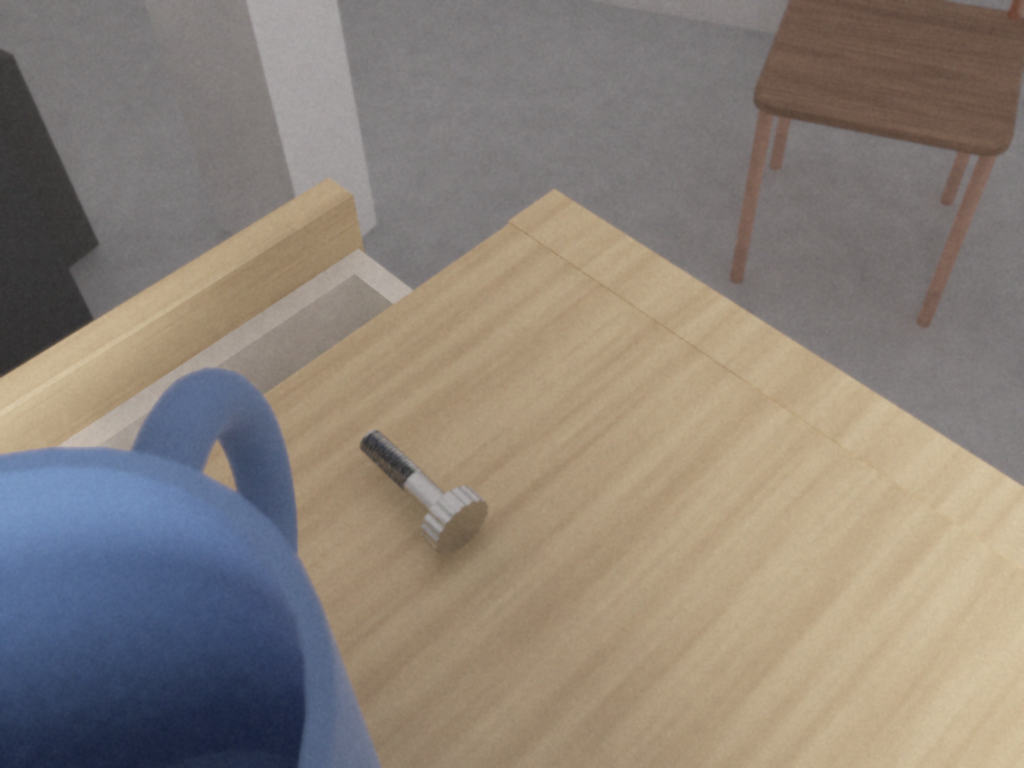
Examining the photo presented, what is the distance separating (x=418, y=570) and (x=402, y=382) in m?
0.05

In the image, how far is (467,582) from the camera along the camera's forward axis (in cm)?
22.2

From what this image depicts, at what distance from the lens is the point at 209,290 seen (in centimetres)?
30.9

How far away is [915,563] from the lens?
0.727 ft

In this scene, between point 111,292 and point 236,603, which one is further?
point 111,292

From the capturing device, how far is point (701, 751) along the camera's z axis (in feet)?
0.65

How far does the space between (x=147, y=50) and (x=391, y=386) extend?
2.91 metres

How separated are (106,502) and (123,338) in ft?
0.57

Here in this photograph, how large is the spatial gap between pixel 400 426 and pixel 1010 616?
0.438 feet

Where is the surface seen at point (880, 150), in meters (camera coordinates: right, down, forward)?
(0.853, -0.541, 2.506)

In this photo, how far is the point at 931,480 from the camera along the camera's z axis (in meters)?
0.23

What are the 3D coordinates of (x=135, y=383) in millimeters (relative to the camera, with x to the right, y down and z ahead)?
(-107, 0, 308)

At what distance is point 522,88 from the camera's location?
270.3 cm

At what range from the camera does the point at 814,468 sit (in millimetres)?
237

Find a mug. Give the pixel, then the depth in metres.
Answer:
[167, 601], 0.153 metres

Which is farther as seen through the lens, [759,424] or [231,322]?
[231,322]

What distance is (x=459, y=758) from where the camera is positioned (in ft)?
0.66

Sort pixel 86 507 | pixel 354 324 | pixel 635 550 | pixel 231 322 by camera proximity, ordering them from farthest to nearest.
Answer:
pixel 354 324, pixel 231 322, pixel 635 550, pixel 86 507
